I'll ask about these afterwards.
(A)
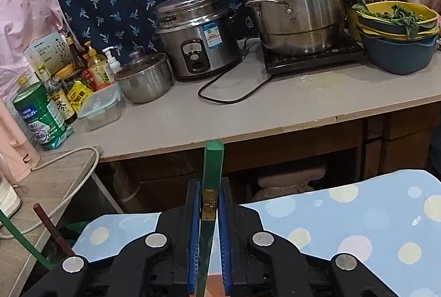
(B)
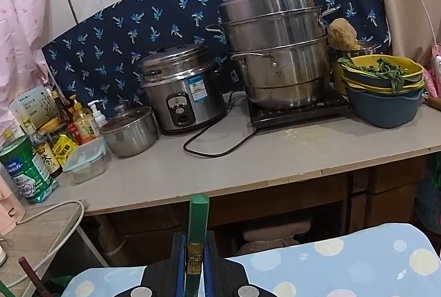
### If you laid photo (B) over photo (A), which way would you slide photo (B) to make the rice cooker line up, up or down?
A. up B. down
A

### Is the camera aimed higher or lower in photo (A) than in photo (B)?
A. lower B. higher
A

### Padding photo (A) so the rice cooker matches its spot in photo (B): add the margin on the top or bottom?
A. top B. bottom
A

